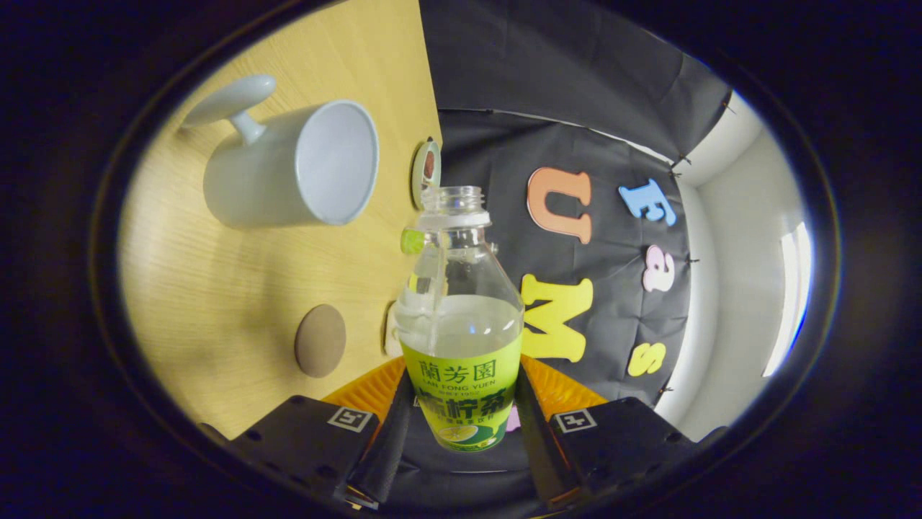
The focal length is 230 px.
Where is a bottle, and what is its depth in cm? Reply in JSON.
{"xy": [459, 311], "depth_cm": 9.5}
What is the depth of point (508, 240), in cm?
75.8
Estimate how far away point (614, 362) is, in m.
0.738
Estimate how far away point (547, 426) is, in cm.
6.5
